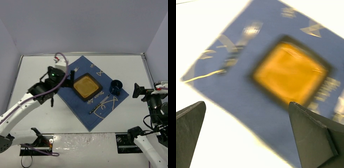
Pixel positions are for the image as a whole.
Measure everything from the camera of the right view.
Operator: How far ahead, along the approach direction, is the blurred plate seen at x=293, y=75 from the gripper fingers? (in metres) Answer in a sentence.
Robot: For the fingertips to be even with the blurred plate seen at x=293, y=75, the arm must advance 0.222 m.
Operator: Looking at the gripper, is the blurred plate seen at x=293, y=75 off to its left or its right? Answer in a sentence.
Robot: To reach the blurred plate seen at x=293, y=75, the hand has to go right.
